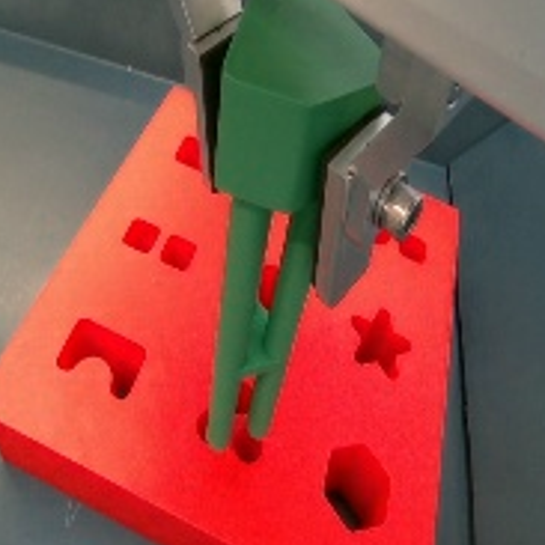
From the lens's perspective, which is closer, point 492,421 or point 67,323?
point 67,323

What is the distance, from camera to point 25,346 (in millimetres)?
239

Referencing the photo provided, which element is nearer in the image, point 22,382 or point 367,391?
point 22,382

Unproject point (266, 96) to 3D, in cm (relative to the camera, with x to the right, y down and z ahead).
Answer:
(-0.1, -2.9, 10.4)

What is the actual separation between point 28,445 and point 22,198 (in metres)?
0.183

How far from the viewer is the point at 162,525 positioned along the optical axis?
0.734ft

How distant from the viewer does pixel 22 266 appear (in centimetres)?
32.2

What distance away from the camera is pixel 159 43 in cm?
43.7

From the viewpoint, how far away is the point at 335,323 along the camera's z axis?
0.914 feet

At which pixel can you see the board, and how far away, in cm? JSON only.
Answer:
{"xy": [126, 433], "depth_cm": 22.4}

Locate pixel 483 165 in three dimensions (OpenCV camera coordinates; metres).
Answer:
(0.186, -0.071, 0.418)

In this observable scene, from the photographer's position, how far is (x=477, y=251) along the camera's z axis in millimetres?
377

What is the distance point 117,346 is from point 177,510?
8.2cm

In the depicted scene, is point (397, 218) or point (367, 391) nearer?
point (397, 218)

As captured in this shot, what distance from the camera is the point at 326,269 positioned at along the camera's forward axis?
0.127m

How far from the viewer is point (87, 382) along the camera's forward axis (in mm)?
235

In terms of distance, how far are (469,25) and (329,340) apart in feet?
0.707

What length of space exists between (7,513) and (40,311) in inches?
3.34
